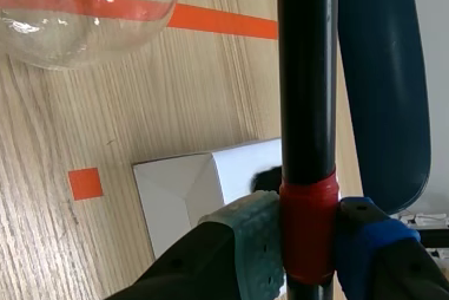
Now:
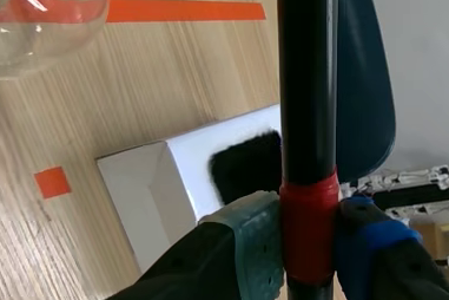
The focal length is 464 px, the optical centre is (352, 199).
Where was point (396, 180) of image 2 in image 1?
[412, 221]
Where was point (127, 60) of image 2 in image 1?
[178, 67]
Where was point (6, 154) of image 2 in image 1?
[43, 147]
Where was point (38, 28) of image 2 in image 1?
[96, 22]
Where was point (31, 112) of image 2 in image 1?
[75, 108]
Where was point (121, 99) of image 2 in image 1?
[167, 106]
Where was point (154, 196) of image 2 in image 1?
[190, 211]
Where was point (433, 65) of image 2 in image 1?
out of view
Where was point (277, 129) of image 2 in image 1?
hidden
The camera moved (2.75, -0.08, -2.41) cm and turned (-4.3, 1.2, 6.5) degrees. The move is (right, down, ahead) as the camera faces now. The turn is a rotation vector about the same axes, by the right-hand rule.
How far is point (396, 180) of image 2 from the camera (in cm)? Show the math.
Match in image 1: (412, 221)
Lens distortion: small
Corrected for the turn = (412, 221) rotated by (4.3, -1.2, -6.5) degrees = (402, 180)
Shift in x = 402 - 396 = 6 px, too small to triangulate
Estimated depth ~ 200.4 cm
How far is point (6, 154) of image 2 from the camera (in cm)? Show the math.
Match in image 1: (43, 147)
Lens distortion: too large to triangulate
Estimated depth ~ 29.2 cm
